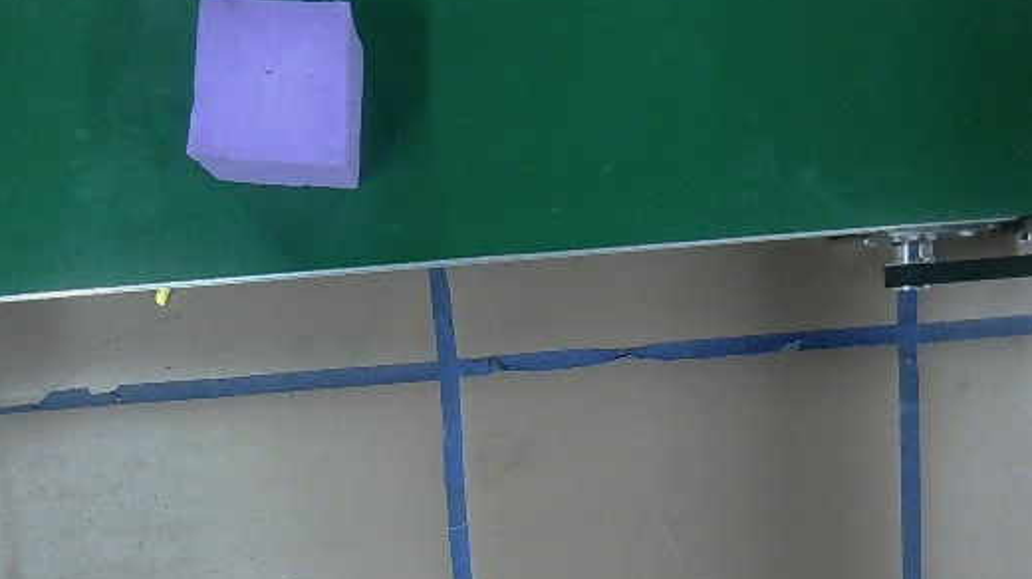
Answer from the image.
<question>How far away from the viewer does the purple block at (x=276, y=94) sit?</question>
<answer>Approximately 35.6 centimeters.</answer>
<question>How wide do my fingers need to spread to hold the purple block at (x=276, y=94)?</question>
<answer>Approximately 6.7 centimeters.</answer>
